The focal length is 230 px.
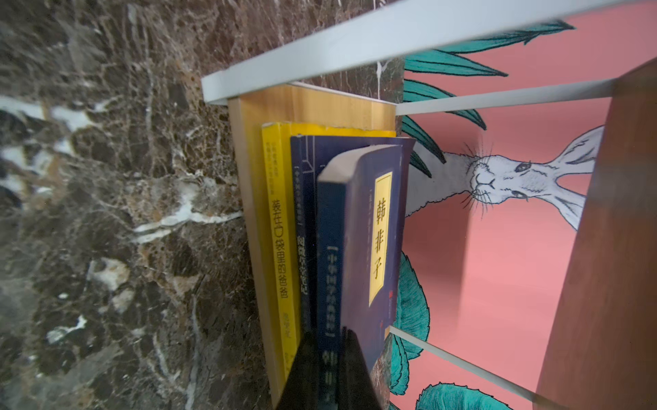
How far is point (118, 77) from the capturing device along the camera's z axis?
0.348 feet

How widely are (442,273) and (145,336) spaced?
41.2 cm

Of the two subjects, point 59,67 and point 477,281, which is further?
point 477,281

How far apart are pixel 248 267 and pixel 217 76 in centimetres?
11.9

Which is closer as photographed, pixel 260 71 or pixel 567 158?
pixel 260 71

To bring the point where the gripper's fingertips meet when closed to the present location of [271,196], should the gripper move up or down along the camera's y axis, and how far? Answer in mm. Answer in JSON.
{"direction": "up", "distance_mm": 59}

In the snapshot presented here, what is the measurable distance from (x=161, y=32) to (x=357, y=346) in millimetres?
163

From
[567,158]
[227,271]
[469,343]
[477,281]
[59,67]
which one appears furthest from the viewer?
[469,343]

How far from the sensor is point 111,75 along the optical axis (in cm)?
10.5

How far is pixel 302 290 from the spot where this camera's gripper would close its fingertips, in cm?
5.0

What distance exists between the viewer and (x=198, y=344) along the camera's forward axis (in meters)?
0.152

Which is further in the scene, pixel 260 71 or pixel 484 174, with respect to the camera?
pixel 484 174

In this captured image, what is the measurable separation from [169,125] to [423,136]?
1.156 feet

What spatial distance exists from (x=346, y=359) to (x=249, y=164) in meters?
0.098

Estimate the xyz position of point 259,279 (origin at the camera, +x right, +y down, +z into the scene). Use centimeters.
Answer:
(-4.2, 4.0, 14.6)

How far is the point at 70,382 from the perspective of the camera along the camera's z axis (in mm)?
105

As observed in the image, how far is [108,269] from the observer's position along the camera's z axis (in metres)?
0.112

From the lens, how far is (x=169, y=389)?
0.460ft

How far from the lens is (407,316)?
45.8cm

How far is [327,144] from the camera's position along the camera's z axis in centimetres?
12.2

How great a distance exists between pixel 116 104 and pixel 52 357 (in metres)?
0.109

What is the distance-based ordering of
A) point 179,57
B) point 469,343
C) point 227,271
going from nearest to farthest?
point 179,57 < point 227,271 < point 469,343

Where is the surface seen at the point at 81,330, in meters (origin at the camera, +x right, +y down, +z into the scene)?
(-0.113, 0.051, 0.107)

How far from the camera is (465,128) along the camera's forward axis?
0.335 metres

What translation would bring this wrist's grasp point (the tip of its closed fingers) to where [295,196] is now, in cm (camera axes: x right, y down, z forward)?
(-1.6, -5.8, 3.3)

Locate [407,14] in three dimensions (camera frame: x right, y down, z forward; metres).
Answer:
(0.021, -0.047, 0.059)

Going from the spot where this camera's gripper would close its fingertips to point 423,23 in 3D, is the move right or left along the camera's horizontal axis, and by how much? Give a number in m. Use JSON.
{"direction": "right", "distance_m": 0.025}
